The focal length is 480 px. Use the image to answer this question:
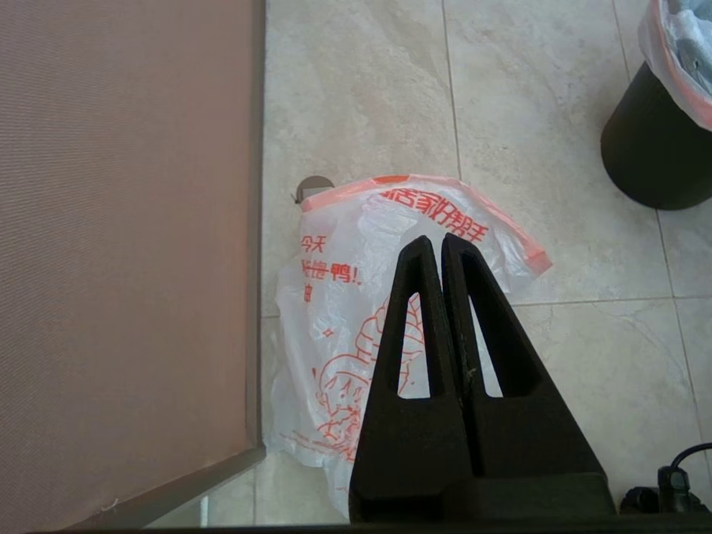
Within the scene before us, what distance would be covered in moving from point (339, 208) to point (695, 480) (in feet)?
1.979

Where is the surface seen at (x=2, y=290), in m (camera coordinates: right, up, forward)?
(-0.184, -0.012, 0.267)

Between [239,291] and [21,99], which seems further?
[239,291]

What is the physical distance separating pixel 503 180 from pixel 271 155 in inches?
13.99

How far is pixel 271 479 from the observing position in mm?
642

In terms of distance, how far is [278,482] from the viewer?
64.0cm

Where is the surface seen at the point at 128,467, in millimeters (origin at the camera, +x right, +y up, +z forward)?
(-164, -145, 360)

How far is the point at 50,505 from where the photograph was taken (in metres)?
0.289

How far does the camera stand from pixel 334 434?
1.560 ft

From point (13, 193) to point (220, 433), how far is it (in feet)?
1.043

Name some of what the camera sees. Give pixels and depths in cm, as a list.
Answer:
- new bag (338, 297): 48.7 cm

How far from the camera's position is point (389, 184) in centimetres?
53.4

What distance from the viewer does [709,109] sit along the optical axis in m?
0.471

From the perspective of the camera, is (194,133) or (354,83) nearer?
(194,133)

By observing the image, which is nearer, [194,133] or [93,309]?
[93,309]

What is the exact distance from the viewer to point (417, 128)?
0.761 metres

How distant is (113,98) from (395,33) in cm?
56.8

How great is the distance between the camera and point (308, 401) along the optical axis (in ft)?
1.568
